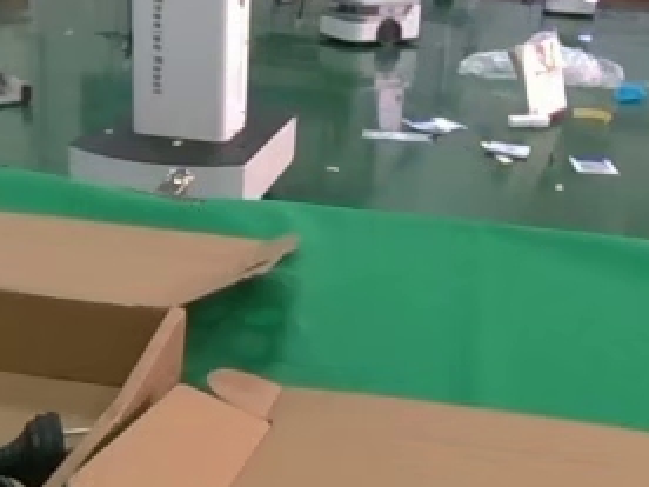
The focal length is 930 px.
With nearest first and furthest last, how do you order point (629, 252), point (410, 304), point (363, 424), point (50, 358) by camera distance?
point (363, 424)
point (50, 358)
point (410, 304)
point (629, 252)

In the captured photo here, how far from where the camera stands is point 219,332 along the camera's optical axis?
57.9 centimetres

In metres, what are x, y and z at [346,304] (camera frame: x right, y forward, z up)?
(0.015, 0.627, -0.041)

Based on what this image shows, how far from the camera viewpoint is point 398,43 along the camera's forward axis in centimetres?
567.4

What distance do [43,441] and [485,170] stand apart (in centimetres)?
324.1

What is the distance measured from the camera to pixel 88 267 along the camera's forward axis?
0.592 meters

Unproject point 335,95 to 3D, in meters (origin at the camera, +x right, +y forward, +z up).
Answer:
(0.052, 4.463, 0.720)

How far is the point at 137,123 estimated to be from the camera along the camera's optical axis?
2663 mm

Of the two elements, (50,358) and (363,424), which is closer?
(363,424)

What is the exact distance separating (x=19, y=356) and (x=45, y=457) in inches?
5.23

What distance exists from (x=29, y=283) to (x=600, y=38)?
615.2 centimetres

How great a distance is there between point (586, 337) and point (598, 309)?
0.049 meters

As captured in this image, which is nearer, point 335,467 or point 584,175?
point 335,467

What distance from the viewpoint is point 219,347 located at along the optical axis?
0.563 metres

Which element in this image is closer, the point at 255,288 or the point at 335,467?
the point at 335,467

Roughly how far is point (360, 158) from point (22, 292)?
10.225 feet

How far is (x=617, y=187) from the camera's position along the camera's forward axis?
3.423m

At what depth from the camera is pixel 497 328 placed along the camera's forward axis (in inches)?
23.83

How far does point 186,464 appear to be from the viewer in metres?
0.381

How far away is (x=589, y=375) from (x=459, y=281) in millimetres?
139

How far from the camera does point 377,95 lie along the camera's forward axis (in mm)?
4498

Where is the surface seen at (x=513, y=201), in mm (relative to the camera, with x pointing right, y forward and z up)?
(659, 3211, 149)

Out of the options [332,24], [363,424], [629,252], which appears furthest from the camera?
[332,24]
